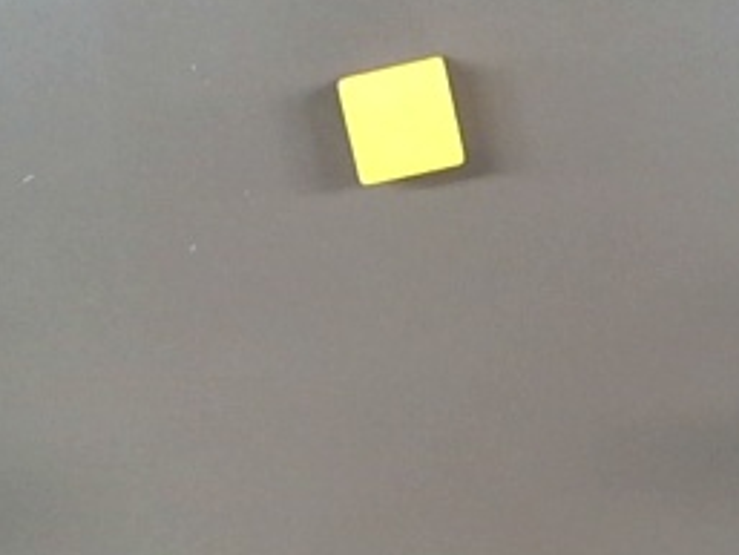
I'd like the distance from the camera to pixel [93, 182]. approximately 0.570 m
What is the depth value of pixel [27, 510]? approximately 0.611 m
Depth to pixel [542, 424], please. approximately 0.583 m
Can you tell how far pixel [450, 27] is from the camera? approximately 0.543 m
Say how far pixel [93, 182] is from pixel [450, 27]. approximately 0.195 m
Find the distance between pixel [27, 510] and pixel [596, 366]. approximately 0.318 m
